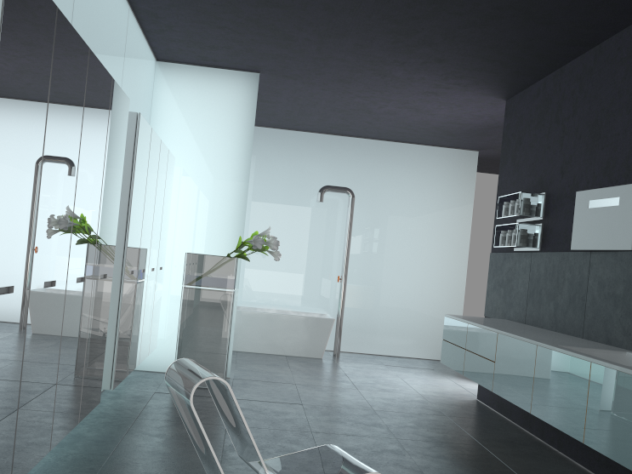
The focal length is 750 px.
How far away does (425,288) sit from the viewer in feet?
43.8

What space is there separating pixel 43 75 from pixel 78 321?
5.50 feet

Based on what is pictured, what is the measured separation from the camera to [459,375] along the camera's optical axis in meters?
11.6

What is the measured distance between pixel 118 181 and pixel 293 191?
7.91 m

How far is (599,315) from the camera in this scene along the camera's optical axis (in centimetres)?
639

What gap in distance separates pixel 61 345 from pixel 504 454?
164 inches

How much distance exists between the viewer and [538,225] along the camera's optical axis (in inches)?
312

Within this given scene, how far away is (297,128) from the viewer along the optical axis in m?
13.0

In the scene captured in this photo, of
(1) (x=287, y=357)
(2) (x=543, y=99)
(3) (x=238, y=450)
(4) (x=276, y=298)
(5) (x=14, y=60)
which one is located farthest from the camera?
(4) (x=276, y=298)

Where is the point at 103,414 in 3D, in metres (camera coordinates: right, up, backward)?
(-1.88, -1.57, -6.62)

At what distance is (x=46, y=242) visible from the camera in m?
3.62

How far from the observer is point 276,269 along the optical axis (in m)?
13.1

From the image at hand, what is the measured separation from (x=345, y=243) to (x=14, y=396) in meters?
9.35

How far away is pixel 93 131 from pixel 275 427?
137 inches

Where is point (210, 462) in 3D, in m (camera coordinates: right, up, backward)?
(-0.59, -1.27, -4.20)

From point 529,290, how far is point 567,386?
294cm

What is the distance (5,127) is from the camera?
114 inches

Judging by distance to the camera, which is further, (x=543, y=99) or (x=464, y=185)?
(x=464, y=185)

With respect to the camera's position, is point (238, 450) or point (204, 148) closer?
point (238, 450)

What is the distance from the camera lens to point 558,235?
295 inches

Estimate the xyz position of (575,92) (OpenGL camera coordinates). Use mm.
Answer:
(2546, 1417, -7459)

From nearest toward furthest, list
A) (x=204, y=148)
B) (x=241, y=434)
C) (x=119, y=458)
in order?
1. (x=241, y=434)
2. (x=119, y=458)
3. (x=204, y=148)
